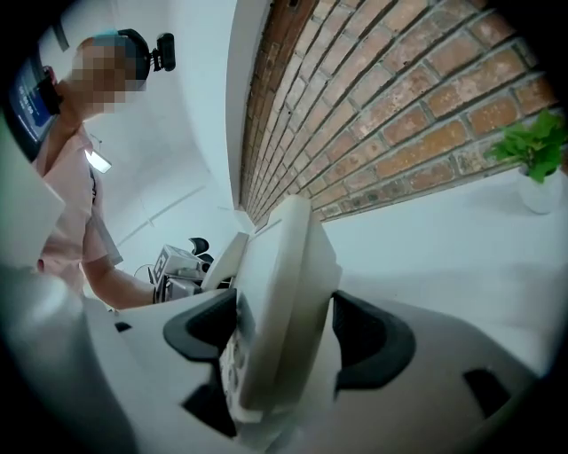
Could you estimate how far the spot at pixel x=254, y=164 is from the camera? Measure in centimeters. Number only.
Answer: 88.2
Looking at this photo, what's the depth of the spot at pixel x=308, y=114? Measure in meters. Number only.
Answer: 0.348
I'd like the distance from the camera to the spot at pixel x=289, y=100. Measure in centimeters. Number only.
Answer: 35.9
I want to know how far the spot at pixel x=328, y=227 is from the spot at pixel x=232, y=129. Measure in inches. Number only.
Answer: 27.4
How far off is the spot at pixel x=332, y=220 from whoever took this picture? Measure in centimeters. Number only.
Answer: 54.8
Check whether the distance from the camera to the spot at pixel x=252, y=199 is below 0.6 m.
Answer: no
